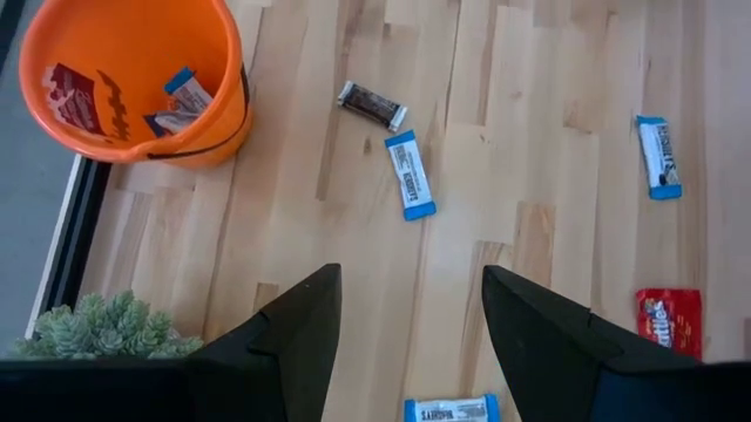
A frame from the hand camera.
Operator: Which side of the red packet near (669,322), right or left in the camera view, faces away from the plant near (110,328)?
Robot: right
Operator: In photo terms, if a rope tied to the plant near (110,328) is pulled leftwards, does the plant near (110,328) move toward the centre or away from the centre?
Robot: away from the centre
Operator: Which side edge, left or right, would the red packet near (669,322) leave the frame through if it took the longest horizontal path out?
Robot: left
